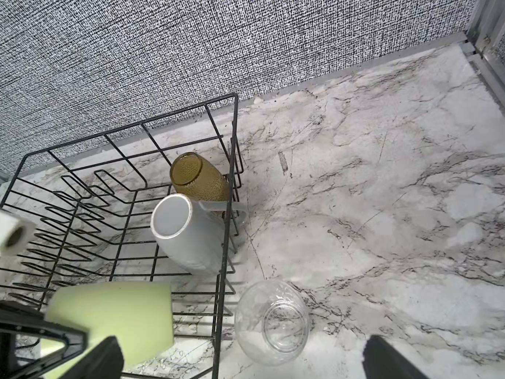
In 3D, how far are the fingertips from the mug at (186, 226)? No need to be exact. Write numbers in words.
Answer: One hundred seventy-five millimetres
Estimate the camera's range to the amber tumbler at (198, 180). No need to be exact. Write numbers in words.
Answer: Three hundred twenty millimetres
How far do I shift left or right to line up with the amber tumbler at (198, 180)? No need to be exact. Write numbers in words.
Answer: Fifty-one millimetres left
